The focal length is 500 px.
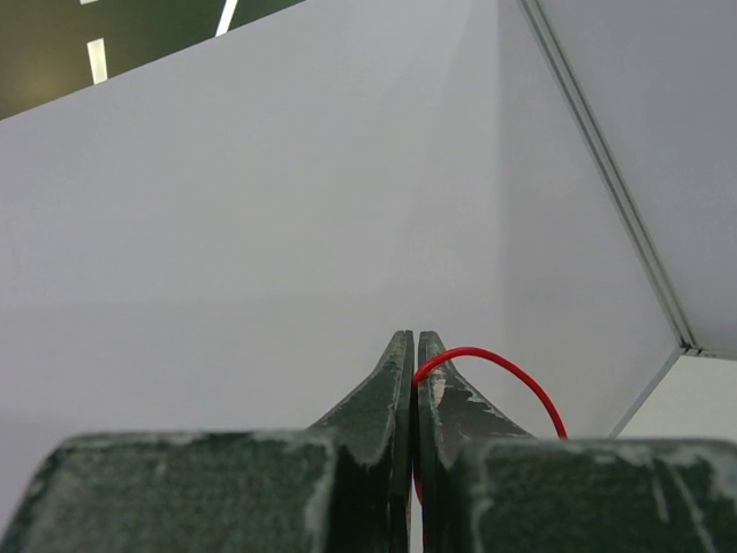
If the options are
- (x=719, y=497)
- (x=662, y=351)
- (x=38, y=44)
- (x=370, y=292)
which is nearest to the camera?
(x=719, y=497)

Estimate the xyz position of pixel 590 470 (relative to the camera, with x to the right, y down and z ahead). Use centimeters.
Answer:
(1.4, 1.3, 3.1)

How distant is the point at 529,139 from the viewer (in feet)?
2.934

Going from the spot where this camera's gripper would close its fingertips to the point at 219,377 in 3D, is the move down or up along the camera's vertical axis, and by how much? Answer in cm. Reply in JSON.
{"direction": "down", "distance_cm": 11.3}

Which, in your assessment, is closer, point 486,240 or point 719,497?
point 719,497

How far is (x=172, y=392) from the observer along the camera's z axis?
65.3 centimetres

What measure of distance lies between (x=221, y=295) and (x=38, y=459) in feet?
0.871

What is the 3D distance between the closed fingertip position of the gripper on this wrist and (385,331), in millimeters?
623

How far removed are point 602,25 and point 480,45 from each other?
0.212 meters

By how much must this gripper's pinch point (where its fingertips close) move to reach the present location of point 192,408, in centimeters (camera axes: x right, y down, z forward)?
(-23.7, 15.0, 51.3)

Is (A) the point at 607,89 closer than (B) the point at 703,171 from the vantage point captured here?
No

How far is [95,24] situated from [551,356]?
2535 mm

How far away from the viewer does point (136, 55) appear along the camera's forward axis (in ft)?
8.089

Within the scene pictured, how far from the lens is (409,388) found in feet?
0.323

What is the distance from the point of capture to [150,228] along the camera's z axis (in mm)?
652

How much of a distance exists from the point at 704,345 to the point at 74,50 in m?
2.726

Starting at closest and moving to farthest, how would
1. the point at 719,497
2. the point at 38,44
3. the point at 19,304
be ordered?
the point at 719,497 < the point at 19,304 < the point at 38,44

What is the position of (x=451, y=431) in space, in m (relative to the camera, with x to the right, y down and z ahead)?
(0.013, 0.024, 0.076)

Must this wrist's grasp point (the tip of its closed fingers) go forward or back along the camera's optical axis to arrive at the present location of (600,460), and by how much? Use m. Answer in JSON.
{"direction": "back", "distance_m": 0.117}

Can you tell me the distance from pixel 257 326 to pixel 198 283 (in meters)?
0.094

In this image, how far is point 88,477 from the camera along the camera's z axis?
0.113 feet

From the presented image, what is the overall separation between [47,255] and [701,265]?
1.072m

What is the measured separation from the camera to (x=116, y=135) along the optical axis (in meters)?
0.641

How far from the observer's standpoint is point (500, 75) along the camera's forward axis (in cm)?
87.4

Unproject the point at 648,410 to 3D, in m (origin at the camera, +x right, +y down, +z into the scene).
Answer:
(0.550, 0.264, 0.918)

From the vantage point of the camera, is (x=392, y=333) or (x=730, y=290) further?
(x=730, y=290)

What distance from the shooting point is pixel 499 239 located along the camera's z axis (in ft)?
2.821
